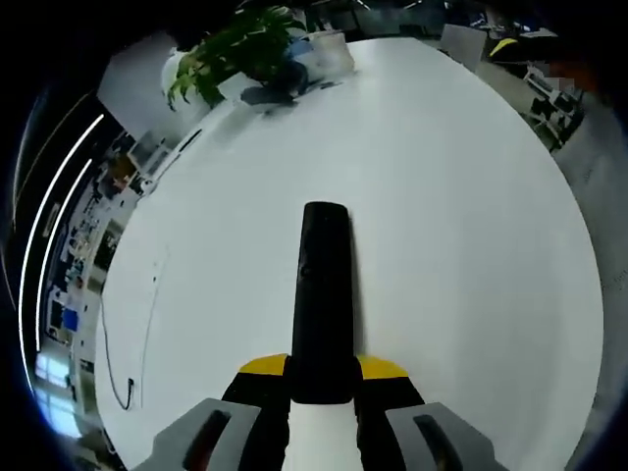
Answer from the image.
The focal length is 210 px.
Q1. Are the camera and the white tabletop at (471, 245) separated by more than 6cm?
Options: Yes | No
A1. Yes

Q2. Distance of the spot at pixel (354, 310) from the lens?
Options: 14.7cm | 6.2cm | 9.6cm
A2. 14.7cm

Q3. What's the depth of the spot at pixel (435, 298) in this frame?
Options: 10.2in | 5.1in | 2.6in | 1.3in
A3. 5.1in

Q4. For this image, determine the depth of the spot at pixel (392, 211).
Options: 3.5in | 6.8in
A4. 6.8in

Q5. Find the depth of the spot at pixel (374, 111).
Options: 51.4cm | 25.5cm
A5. 25.5cm

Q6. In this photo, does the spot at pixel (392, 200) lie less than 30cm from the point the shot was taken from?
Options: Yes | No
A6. Yes

